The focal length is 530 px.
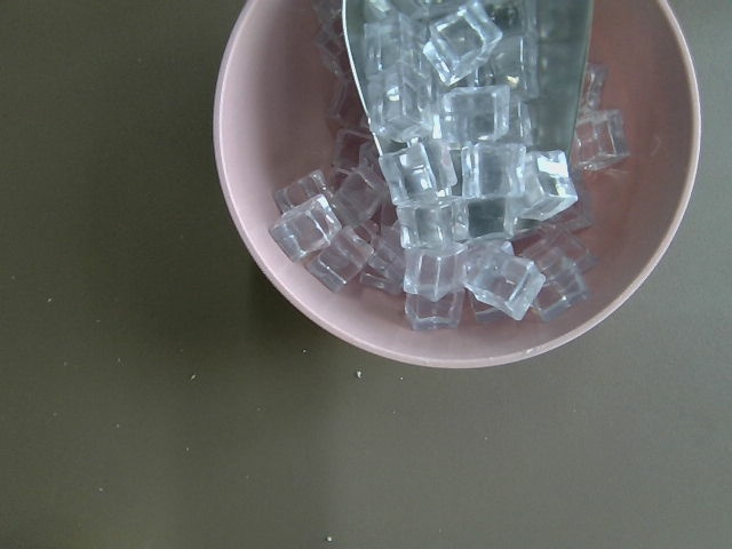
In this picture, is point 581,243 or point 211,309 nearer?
point 581,243

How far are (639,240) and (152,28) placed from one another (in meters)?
0.294

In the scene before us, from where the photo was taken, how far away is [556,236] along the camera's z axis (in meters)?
0.257

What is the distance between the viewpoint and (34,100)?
0.317m

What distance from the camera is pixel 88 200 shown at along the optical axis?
31.7 centimetres

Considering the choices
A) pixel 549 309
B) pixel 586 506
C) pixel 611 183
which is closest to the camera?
pixel 549 309

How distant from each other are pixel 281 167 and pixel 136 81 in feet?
0.395

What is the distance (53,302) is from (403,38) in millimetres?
253

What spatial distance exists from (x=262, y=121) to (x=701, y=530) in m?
0.341

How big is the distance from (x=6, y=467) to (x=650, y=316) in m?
0.397

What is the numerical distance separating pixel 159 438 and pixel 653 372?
11.69 inches

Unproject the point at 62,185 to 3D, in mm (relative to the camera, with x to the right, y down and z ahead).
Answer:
(-183, -52, 317)

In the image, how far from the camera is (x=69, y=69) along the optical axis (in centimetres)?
31.7

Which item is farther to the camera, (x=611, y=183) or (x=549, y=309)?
(x=611, y=183)

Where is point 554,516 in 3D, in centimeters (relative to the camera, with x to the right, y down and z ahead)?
(11.1, 14.5, 31.4)

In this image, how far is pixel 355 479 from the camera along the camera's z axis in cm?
31.5

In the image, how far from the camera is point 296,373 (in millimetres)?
316

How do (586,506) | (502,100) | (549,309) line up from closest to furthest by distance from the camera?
(502,100) < (549,309) < (586,506)

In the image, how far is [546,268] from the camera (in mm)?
241

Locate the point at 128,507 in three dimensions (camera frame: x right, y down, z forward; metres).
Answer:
(-0.143, 0.141, 0.317)

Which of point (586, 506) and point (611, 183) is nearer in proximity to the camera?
point (611, 183)

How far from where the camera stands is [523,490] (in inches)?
12.37

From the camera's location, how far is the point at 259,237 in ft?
0.746
